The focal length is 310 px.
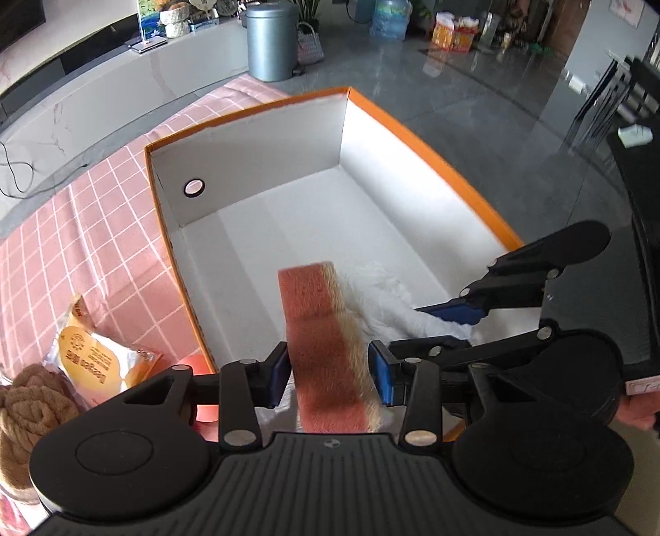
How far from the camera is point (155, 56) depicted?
0.92m

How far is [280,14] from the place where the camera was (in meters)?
0.97

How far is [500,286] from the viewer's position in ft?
0.50

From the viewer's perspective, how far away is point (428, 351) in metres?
0.15

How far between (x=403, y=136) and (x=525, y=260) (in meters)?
0.17

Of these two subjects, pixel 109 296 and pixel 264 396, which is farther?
pixel 109 296

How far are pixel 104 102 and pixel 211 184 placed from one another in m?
1.25

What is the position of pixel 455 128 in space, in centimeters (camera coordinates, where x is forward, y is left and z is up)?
(120.7, -55.5, 66.4)

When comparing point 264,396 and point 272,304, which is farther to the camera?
point 272,304

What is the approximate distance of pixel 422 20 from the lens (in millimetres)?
1756

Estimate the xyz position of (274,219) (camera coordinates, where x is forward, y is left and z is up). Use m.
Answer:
(0.304, 0.058, 0.055)

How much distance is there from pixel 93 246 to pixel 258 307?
22.0 cm

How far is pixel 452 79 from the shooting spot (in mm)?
1507

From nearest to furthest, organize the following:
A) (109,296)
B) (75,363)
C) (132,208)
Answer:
(75,363), (109,296), (132,208)

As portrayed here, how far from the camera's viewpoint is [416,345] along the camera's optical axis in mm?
155

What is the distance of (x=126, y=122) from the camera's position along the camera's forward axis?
41.47 inches

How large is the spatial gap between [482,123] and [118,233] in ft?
5.14

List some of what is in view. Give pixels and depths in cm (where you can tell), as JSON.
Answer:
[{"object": "red-and-tan scouring sponge", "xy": [326, 346]}, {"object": "orange-rimmed white box", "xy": [430, 155], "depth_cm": 23.9}]
